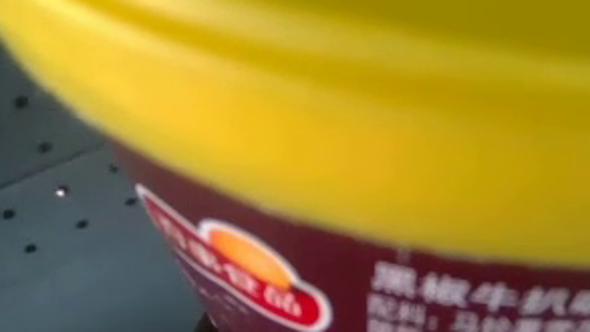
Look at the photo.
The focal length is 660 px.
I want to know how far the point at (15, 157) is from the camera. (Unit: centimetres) approximately 28.6 centimetres
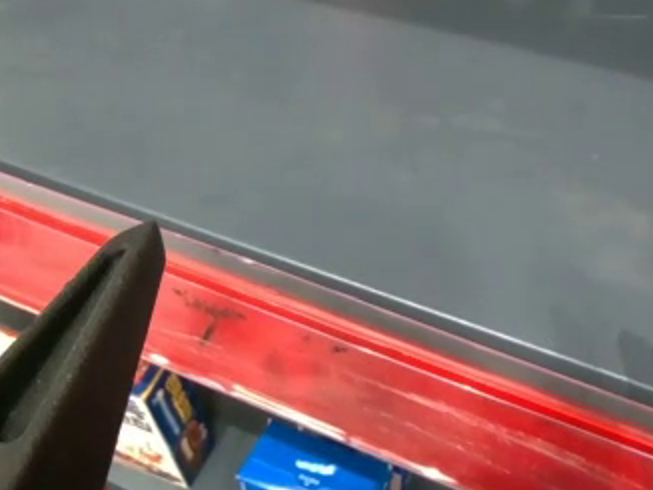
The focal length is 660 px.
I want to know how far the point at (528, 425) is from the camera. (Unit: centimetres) approximately 16.7 centimetres
